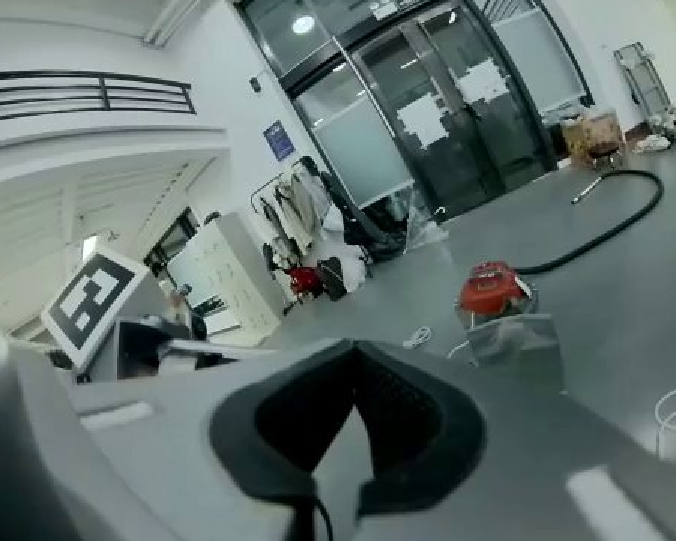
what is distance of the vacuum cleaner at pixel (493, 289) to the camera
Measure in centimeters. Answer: about 69cm
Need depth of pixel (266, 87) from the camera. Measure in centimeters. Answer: about 227cm
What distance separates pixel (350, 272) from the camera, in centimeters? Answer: about 255cm
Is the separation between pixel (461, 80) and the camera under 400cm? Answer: yep
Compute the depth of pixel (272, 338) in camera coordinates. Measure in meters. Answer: about 2.51m
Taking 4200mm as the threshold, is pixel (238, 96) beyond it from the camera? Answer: nope
